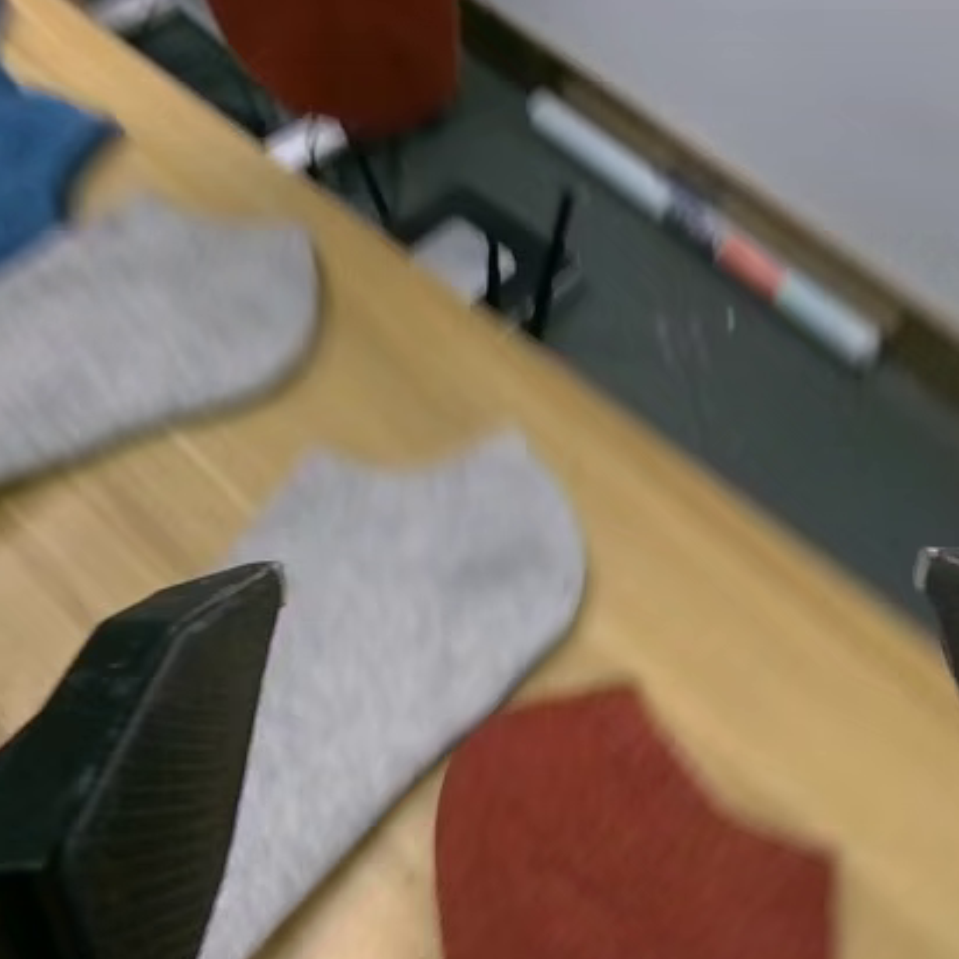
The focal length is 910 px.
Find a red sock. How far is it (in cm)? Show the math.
Position in the image: (615, 915)
Edges: (438, 869), (829, 869)
Apparent size = 829 − 438 = 391 px
True size ≈ 9.6 cm
Depth = focal length × true size / apparent size = 910 × 9.6 / 391 = 22.3 cm
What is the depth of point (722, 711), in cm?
24.4
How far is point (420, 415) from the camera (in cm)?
29.1
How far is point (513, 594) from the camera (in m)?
0.26
